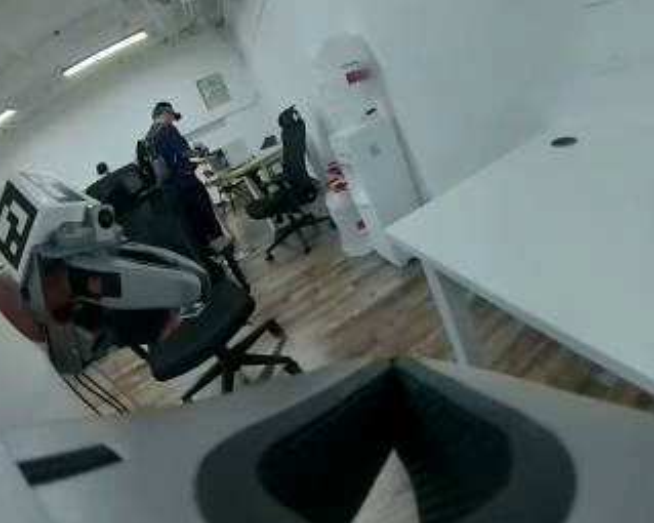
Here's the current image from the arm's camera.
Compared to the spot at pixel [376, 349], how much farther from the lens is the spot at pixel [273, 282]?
1.0 m
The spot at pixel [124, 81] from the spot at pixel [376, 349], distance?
5.5 m
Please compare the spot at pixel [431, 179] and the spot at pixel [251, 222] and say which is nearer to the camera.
the spot at pixel [431, 179]
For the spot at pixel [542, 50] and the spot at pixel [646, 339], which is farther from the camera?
the spot at pixel [542, 50]
